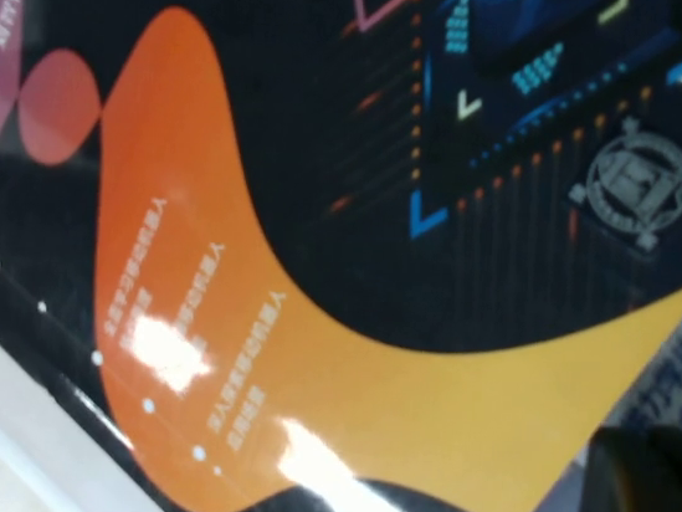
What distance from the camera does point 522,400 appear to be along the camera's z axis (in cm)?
13.1

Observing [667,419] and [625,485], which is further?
[667,419]

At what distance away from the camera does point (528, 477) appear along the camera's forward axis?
132 mm

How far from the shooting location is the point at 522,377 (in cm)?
13.1

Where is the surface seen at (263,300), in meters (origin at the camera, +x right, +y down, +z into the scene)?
(-0.016, 0.009, 0.155)

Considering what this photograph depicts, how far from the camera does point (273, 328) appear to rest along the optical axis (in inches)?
6.11

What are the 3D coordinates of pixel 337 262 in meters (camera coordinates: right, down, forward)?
(-0.001, 0.001, 0.146)

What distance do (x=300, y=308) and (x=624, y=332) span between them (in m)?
0.062

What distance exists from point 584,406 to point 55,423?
0.439 feet

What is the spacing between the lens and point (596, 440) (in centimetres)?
11.2

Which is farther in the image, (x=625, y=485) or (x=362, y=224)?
(x=362, y=224)

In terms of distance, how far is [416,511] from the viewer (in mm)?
144

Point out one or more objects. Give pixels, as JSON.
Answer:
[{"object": "cover", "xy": [318, 211]}]

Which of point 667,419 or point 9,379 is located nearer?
point 667,419

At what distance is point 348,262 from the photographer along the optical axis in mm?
145

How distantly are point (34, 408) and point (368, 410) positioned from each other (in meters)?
0.100

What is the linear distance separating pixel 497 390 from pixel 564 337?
1.6 centimetres

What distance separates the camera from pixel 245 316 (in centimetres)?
15.8
